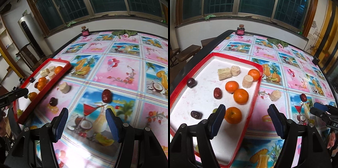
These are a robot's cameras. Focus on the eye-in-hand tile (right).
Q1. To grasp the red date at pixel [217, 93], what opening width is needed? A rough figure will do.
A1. About 22mm across.

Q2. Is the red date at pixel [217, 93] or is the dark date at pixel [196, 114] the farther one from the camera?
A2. I'd go with the red date.

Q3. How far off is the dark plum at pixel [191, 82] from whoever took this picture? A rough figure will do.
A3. It's roughly 187mm from the lens.

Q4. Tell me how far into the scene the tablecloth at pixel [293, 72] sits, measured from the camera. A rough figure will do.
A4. It's roughly 320mm from the lens.

